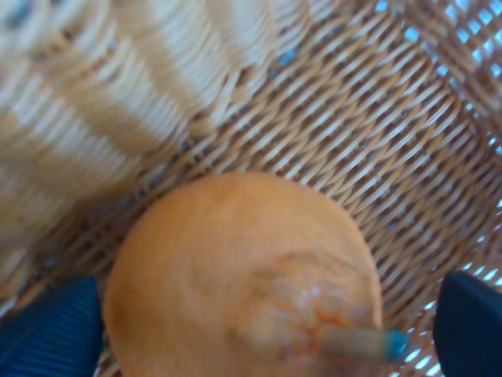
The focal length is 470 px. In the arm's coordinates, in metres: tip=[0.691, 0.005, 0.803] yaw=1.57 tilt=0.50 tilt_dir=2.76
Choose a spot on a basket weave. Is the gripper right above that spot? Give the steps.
Basket weave: pixel (353, 118)
Going straight down, the gripper lands at: (268, 307)
Error right in the image ~ 0.047 m
Error up in the image ~ 0.062 m
Image right, in the arm's axes = (cos(yaw), sin(yaw)) = (cos(1.57), sin(1.57)) = (0.001, 1.000)
Image up, in the arm's axes = (-sin(yaw), cos(yaw)) = (-1.000, 0.001)
Move = error right * image right + error up * image up = 0.047 * (0.001, 1.000) + 0.062 * (-1.000, 0.001) = (-0.062, 0.047) m
Target = tip + move = (0.691, 0.005) + (-0.062, 0.047) = (0.629, 0.052) m
Length of the move = sqrt((-0.062)**2 + 0.047**2) = 0.078 m
Lined up (within 0.02 m)? 0.078 >= 0.02, so no
